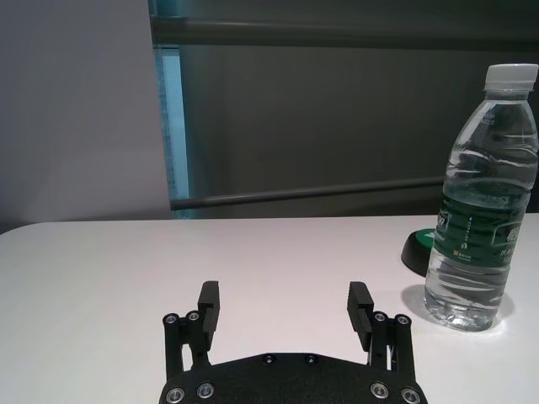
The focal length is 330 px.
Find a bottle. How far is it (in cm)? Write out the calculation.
Position in the image: (491, 172)
Edge pixels: (450, 325), (519, 64)
Span in the image = sqrt((519 - 450)^2 + (325 - 64)^2) = 270 px
Actual span ≈ 22.1 cm
Distance = focal length * actual span / span in the image = 330 * 22.1 / 270 = 27.0 cm
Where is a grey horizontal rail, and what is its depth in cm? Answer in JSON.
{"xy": [416, 183], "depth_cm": 85.0}
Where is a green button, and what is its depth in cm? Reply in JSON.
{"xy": [424, 236], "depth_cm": 39.5}
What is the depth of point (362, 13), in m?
0.789
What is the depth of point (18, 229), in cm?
50.2
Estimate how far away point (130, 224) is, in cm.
51.7
